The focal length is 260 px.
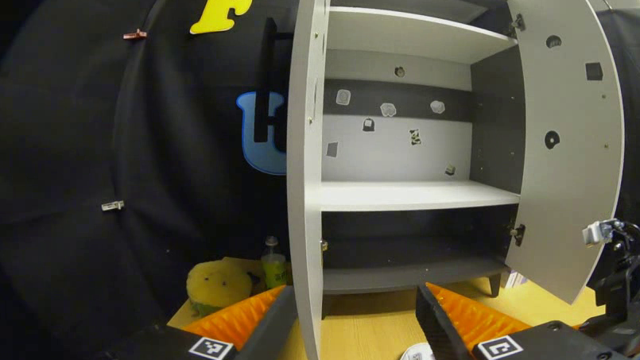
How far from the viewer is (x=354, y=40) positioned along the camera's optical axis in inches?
22.91

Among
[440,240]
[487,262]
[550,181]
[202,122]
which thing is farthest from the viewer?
[202,122]

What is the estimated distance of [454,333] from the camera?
8.1 cm

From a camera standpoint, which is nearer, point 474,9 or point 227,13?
point 474,9

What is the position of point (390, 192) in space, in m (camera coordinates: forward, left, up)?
(0.553, -0.158, -0.033)

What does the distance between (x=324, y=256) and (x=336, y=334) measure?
22.3 centimetres

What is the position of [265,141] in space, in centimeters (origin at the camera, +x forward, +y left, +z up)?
(79.0, 17.7, 13.5)

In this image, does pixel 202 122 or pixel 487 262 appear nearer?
pixel 487 262

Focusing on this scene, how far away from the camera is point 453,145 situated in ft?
2.284

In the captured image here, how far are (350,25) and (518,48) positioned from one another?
17.32 inches

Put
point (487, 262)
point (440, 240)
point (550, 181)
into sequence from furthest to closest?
point (440, 240)
point (487, 262)
point (550, 181)

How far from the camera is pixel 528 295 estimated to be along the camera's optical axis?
1.471 ft

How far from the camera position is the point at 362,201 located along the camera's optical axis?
480mm

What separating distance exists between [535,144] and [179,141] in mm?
1044

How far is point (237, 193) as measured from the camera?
2.701 feet

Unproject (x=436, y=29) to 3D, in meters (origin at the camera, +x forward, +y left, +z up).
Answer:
(0.457, -0.266, 0.407)

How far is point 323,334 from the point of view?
45.6 centimetres

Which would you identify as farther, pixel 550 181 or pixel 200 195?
pixel 200 195

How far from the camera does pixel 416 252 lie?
1.960 ft

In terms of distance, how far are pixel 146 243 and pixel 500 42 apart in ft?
4.615

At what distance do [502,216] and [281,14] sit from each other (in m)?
1.015

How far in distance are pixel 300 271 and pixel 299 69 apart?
0.197m

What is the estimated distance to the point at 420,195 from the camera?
1.715 feet
